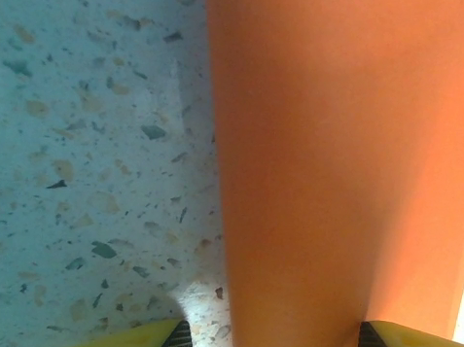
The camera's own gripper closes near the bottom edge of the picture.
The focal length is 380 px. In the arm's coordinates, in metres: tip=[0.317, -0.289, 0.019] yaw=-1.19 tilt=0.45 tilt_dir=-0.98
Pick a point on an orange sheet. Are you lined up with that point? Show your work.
Orange sheet: at (361, 76)
Spot straight below the gripper: (273, 334)
Error right in the picture ≈ 0.019 m
Error up in the picture ≈ 0.060 m
Picture right, in the arm's axes = (cos(yaw), sin(yaw)) = (cos(-1.19), sin(-1.19)) = (0.372, -0.928)
Picture up, in the arm's axes = (-sin(yaw), cos(yaw)) = (0.928, 0.372)
Move = error right × picture right + error up × picture up = 0.019 × (0.372, -0.928) + 0.060 × (0.928, 0.372) = (0.063, 0.005) m
New position = tip + move = (0.317, -0.289) + (0.063, 0.005) = (0.380, -0.284) m
Length of the move = √(0.063² + 0.005²) = 0.063 m
Lined up (within 0.02 m)? 0.063 ≥ 0.02, so no
